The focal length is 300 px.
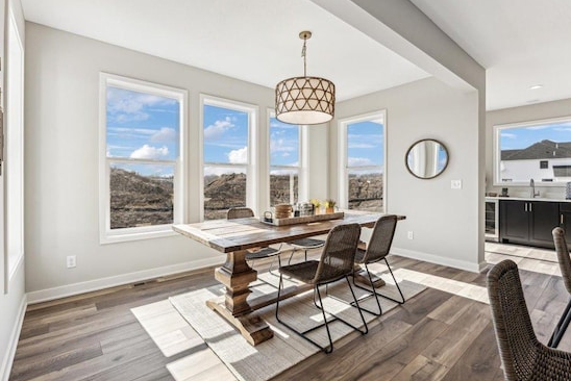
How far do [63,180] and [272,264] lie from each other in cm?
268

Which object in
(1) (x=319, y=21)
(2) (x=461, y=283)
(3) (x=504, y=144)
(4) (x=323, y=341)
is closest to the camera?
(4) (x=323, y=341)

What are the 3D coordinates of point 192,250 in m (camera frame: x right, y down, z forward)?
(-1.22, 0.77, 3.85)

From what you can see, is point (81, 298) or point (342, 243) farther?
point (81, 298)

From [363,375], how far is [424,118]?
12.3ft

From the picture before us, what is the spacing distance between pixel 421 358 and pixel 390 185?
319 cm

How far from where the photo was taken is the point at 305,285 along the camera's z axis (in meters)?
3.10

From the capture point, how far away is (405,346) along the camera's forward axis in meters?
2.26

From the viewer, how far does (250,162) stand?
4.60m

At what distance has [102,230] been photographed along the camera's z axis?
3.12m

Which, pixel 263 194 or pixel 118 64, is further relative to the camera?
pixel 263 194

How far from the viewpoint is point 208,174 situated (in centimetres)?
414

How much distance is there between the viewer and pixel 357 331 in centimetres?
244

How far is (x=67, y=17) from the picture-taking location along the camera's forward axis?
8.44 ft

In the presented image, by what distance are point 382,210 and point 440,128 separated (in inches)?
60.4

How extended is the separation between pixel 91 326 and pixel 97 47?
2.76m

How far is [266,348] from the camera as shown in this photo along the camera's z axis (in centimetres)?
217

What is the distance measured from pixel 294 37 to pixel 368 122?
8.78ft

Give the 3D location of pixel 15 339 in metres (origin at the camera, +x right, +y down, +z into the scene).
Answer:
(-1.94, 1.07, 2.07)

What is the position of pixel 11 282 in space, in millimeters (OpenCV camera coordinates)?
(-1958, 657, 2049)

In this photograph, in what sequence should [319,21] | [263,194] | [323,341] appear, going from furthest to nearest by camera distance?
[263,194]
[319,21]
[323,341]

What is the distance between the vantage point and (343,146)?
18.4 ft

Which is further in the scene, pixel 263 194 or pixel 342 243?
pixel 263 194
